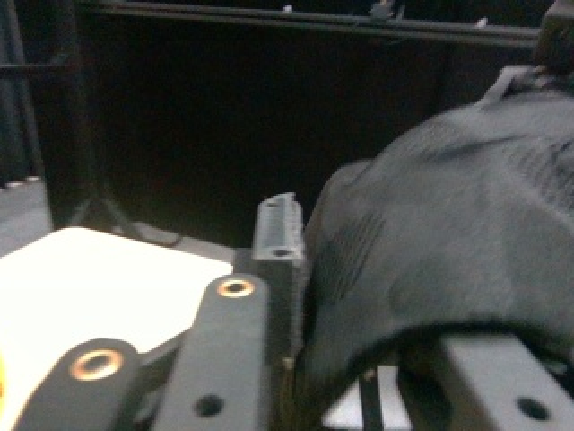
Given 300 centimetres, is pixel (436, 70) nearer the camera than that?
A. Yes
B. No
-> A. Yes
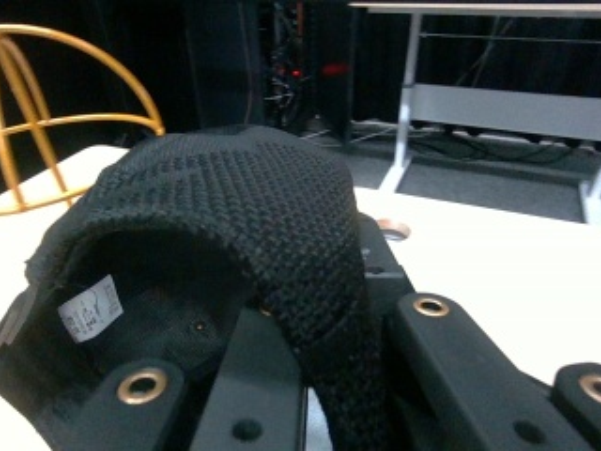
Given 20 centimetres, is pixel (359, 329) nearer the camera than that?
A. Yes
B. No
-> A. Yes
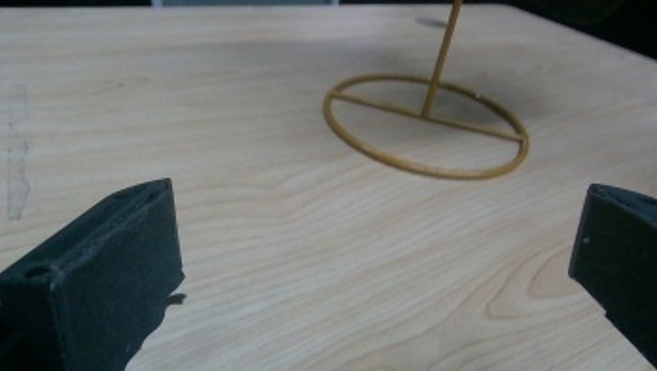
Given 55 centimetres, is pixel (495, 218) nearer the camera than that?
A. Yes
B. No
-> A. Yes
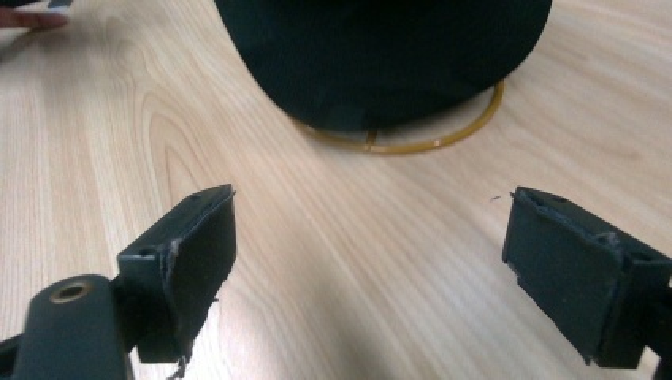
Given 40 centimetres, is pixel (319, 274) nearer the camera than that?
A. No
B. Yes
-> B. Yes
